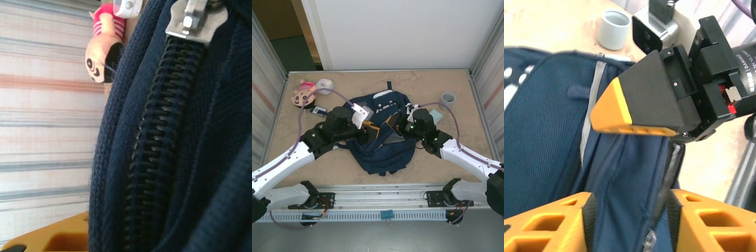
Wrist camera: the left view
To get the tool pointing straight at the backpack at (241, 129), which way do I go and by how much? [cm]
right by 3.1 / up by 3.7
